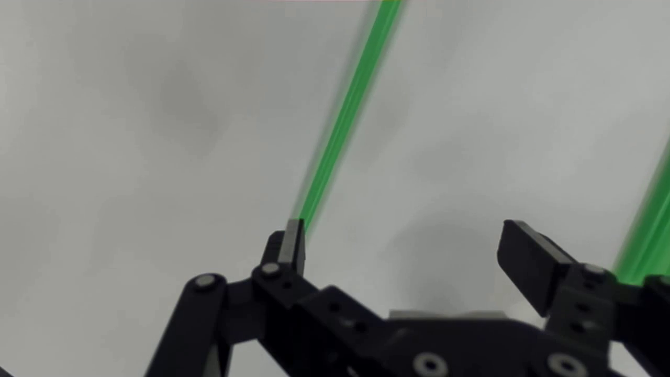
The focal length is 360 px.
1. How far is the point at column 439, row 340 from me, looking through this camera?
78 mm.
2. what's the real distance the point at column 401, row 176 to the point at column 439, row 340
136 mm.
3. Which one's nearer, the point at column 275, row 201 or the point at column 90, row 17?
The point at column 90, row 17.
